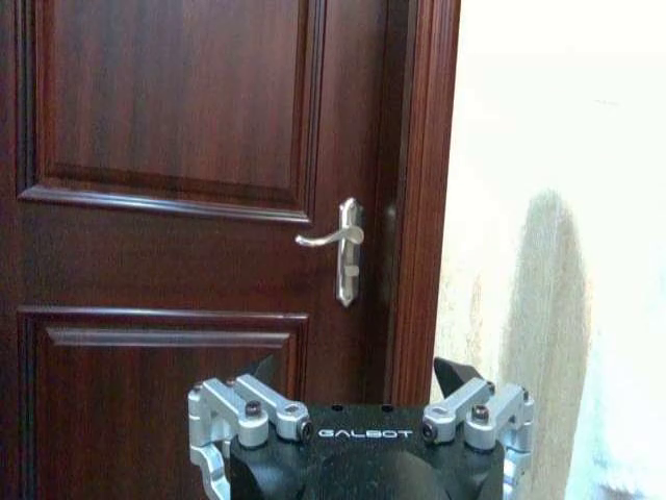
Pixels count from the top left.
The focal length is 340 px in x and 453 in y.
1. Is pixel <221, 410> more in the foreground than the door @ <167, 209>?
yes
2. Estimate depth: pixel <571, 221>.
61.5 cm
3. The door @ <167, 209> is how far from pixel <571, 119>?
71.2 cm
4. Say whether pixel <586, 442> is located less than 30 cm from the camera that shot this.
no
